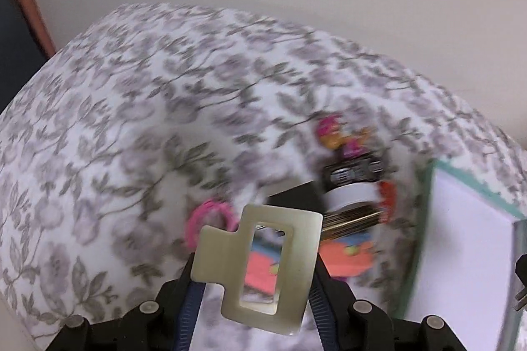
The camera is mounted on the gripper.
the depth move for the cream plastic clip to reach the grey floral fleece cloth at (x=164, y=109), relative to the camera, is farther
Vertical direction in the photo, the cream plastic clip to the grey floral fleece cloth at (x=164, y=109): up.
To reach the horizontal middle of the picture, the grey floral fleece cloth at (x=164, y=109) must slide right.
